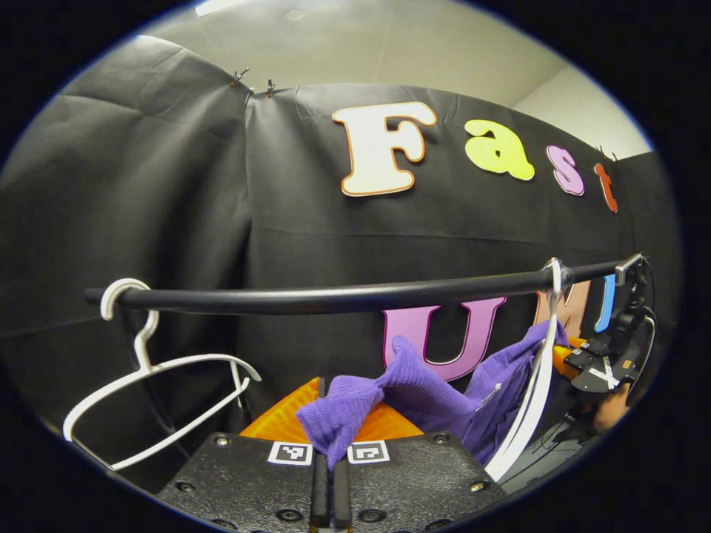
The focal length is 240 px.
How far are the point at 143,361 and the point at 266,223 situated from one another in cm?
42.5

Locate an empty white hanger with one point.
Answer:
(152, 400)

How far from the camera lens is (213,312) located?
0.115 metres

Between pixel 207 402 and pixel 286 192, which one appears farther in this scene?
pixel 286 192

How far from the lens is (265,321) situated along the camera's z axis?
46.7cm

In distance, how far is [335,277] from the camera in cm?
49.1

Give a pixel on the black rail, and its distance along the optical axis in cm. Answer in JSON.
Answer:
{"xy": [330, 296], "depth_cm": 12.2}

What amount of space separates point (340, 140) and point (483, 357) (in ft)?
2.306

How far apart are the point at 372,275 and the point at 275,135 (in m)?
0.490

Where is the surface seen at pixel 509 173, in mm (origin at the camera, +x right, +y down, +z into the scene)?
(420, -279, 488)

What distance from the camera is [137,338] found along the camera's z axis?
116 millimetres

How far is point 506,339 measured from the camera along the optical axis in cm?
47.3

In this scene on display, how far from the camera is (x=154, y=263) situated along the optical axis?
25.5 centimetres

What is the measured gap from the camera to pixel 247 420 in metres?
0.430

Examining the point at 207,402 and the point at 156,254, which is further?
the point at 207,402

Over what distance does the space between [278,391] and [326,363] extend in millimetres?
149

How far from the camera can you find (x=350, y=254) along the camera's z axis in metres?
0.495

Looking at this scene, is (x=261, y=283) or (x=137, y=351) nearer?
(x=137, y=351)

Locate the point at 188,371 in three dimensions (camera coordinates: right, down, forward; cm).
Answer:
(-29.7, 21.7, 31.0)
